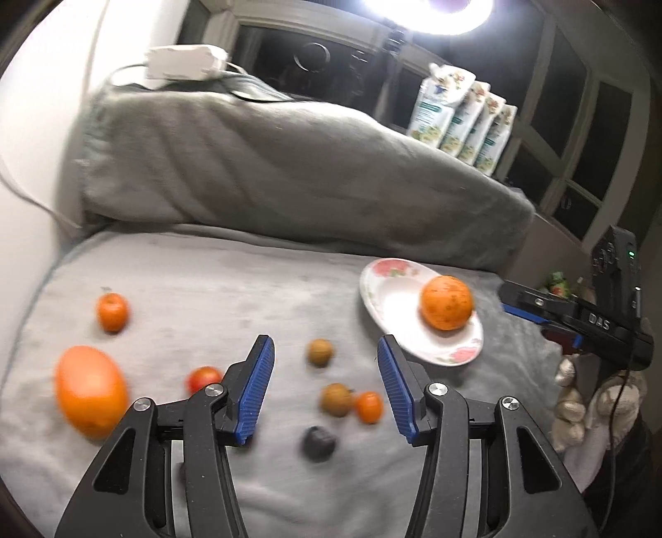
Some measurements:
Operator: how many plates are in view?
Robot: just one
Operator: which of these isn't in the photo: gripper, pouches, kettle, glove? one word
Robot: kettle
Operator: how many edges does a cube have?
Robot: 12 edges
Operator: Between the spot at x=111, y=312 and pixel x=181, y=320, which is at greater depth?
Robot: pixel x=181, y=320
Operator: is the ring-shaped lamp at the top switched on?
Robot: yes, it's lit
Operator: Along the viewing direction, how far away is the flowered white plate at x=374, y=289?
Robot: ~312 mm
